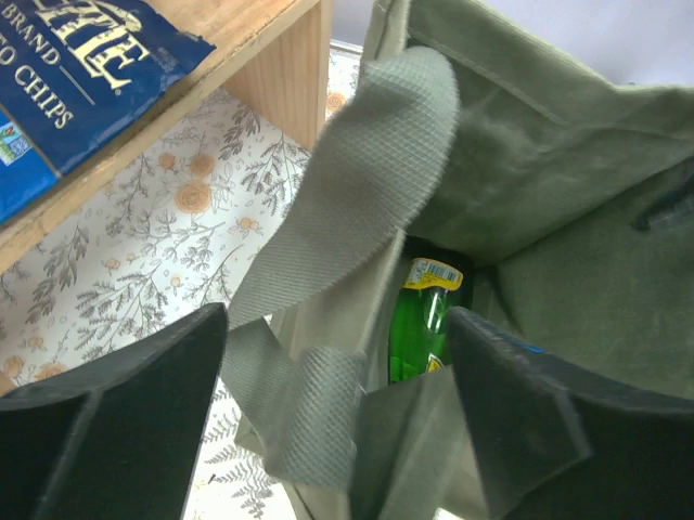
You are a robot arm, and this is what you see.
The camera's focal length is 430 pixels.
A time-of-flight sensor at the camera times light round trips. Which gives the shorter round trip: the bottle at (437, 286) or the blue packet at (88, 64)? The blue packet
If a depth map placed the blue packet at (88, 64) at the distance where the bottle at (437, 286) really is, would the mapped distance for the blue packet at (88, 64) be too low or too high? Too high
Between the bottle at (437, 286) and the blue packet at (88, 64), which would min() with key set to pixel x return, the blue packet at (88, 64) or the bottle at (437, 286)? The blue packet
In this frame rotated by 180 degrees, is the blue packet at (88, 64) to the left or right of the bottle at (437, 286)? Right
